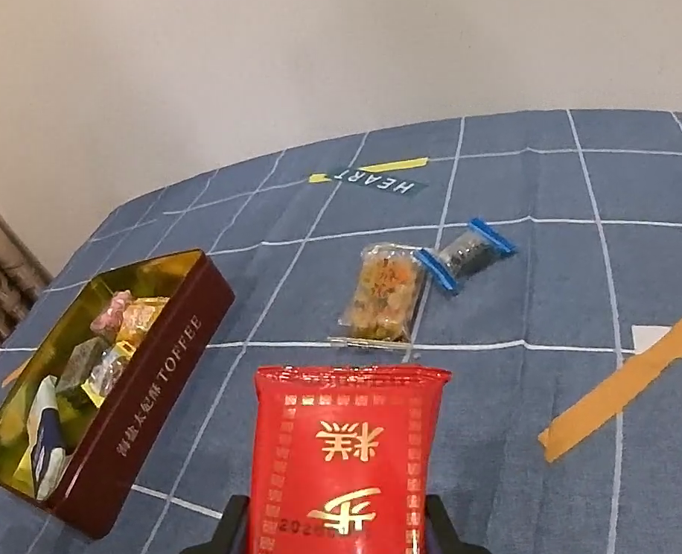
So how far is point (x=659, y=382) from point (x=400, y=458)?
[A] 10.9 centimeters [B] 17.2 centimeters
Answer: [B] 17.2 centimeters
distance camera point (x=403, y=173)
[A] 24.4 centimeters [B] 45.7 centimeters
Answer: [B] 45.7 centimeters
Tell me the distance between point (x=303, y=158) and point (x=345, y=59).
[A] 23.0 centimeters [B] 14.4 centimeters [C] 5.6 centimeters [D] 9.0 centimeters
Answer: [B] 14.4 centimeters
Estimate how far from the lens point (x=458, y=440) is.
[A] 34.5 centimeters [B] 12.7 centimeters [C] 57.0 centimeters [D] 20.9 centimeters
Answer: [D] 20.9 centimeters
